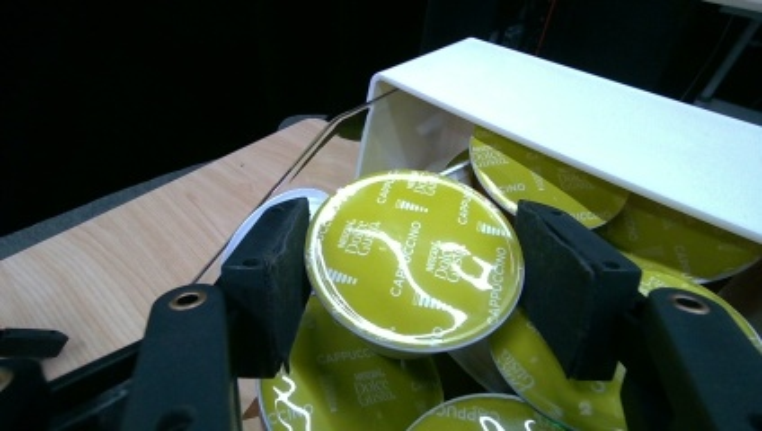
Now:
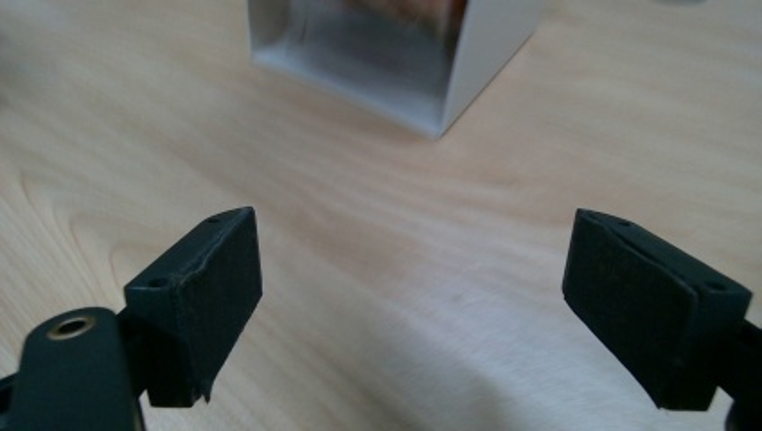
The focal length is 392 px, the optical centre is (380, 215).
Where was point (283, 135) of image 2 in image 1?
out of view
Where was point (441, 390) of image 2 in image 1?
out of view
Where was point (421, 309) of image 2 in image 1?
out of view
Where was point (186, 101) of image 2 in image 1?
out of view
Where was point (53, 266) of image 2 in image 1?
out of view
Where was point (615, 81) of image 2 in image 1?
out of view
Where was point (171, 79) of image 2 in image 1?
out of view
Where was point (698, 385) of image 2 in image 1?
on the gripper
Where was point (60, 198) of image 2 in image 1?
out of view
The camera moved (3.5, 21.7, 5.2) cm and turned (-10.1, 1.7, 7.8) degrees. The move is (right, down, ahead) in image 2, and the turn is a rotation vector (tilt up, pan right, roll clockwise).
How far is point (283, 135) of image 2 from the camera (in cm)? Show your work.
In image 1: out of view, so can't triangulate
Depth by eye ≈ 20.2 cm
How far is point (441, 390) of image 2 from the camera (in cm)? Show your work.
In image 1: out of view, so can't triangulate
Depth by eye ≈ 12.6 cm
